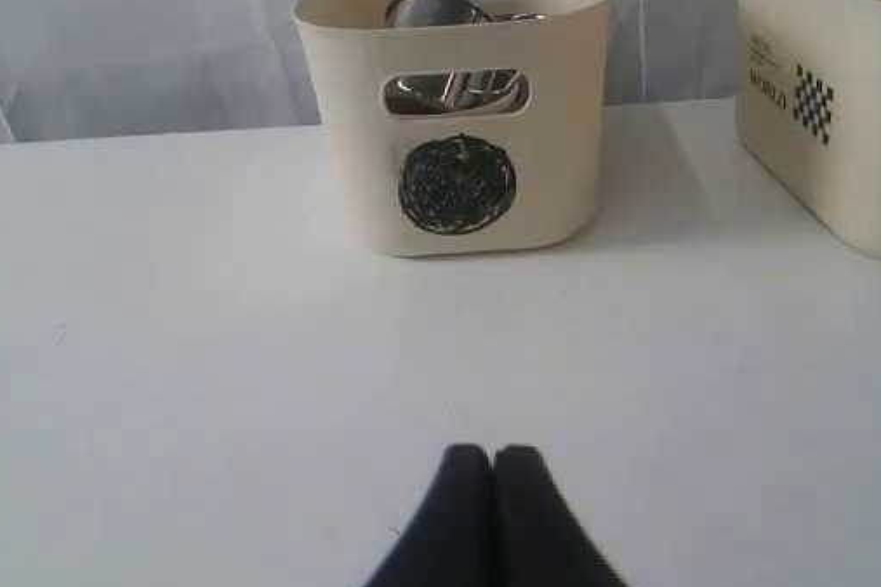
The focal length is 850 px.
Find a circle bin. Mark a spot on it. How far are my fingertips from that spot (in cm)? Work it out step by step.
Where the fingertips would meet: at (491, 506), depth: about 12.0 cm
Circle bin: at (454, 183), depth: about 48.2 cm
Forward = object depth - fingertip depth = 48.2 - 12.0 = 36.2 cm
Right of the fingertips: about -1.6 cm
Down from the fingertips: about -8.6 cm
Total distance = sqrt(forward^2 + right^2 + down^2) = sqrt(36.2^2 + (-1.6)^2 + (-8.6)^2) = 37.2 cm
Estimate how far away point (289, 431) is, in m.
0.392
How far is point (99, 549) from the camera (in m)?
0.338
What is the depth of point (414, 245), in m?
0.511
